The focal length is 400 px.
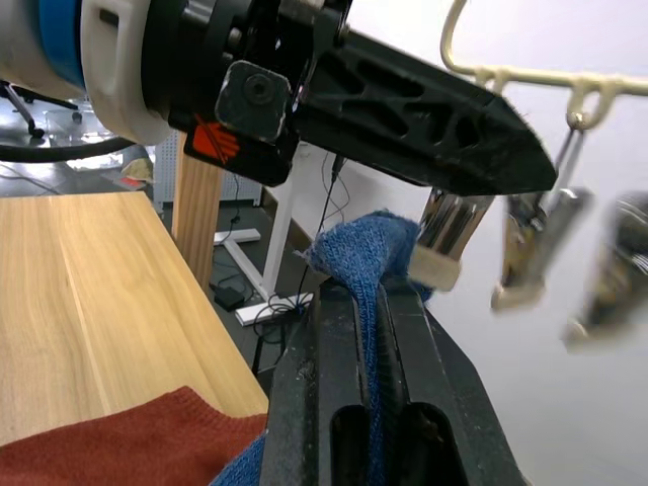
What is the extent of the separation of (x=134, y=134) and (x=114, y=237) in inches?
14.98

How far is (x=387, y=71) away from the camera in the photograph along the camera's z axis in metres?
0.095

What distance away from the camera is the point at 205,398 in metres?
0.299

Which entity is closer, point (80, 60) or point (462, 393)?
point (462, 393)

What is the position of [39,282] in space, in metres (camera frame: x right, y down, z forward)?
(-0.266, 0.042, 0.366)

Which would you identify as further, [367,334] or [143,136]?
[143,136]

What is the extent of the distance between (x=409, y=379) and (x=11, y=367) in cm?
33.8

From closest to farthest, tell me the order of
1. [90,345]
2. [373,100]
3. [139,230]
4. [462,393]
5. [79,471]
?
[462,393], [373,100], [79,471], [90,345], [139,230]

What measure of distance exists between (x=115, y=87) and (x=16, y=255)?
0.382m

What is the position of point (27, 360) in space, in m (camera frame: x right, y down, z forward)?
(-0.223, 0.092, 0.294)

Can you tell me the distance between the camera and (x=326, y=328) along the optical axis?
0.230 feet

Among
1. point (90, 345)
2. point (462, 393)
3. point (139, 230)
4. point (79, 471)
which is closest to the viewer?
point (462, 393)

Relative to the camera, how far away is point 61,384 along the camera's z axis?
0.283 m

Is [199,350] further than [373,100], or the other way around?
[199,350]

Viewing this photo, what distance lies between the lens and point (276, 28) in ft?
0.320

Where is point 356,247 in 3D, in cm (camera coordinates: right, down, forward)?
(0.7, 0.2, 9.1)

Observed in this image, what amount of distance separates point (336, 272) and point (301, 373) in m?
0.025

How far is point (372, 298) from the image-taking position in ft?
0.264

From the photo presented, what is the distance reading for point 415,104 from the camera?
0.096 metres

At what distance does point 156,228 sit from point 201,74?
0.414 metres

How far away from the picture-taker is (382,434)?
6.4 centimetres

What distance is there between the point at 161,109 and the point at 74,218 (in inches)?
16.70

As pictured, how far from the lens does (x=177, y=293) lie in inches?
15.71
